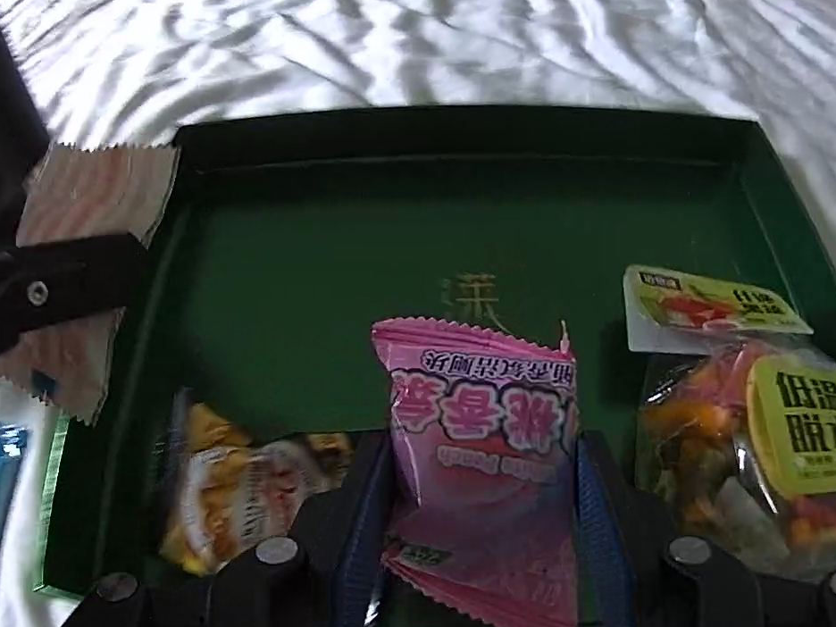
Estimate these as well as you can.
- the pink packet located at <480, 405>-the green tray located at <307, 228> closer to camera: the pink packet
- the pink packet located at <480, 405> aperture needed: 3.4 centimetres
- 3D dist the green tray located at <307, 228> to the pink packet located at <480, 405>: 15.7 centimetres
